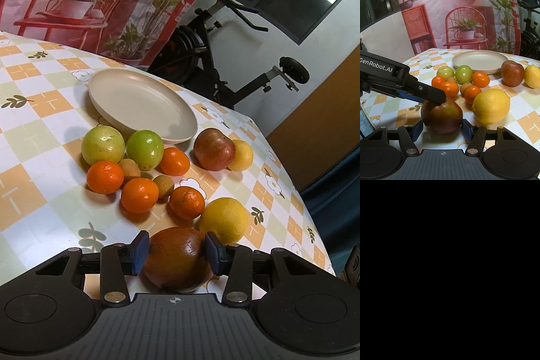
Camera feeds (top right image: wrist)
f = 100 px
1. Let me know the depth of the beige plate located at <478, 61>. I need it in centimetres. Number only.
37.6
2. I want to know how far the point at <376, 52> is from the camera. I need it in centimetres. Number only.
104.0
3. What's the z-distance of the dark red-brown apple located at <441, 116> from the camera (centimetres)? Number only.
12.2
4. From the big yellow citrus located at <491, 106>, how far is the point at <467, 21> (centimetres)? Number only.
96.1
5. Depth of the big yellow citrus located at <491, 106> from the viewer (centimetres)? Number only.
14.1
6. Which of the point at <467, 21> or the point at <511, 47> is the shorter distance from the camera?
point at <467, 21>
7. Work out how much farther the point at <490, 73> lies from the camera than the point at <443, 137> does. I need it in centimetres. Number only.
10.5
